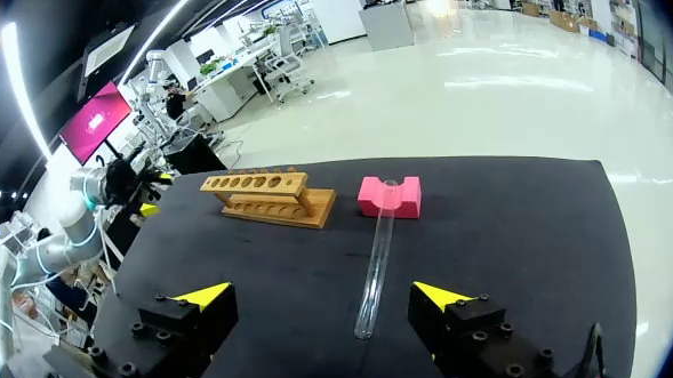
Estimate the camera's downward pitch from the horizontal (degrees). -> 42
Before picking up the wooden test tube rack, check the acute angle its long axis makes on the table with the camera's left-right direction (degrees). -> 14
